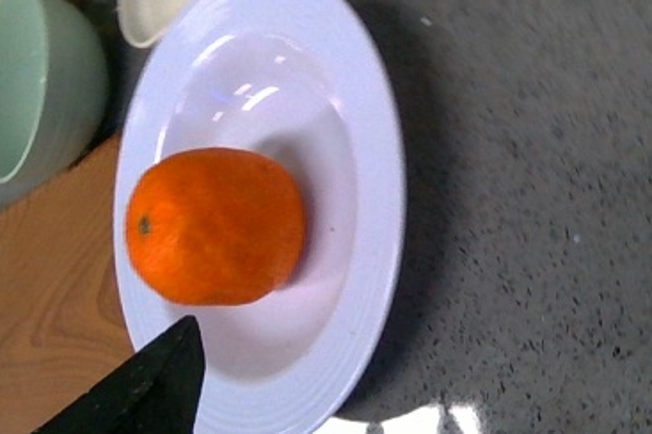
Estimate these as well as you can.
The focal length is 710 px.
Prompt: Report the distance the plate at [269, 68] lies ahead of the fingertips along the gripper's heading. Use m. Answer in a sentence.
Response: The plate at [269, 68] lies ahead of the gripper tips, along the gripper axis, by 0.227 m.

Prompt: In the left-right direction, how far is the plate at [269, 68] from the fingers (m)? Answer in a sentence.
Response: Lining my fingers up with the plate at [269, 68] takes a sideways move of 0.078 m to the left.

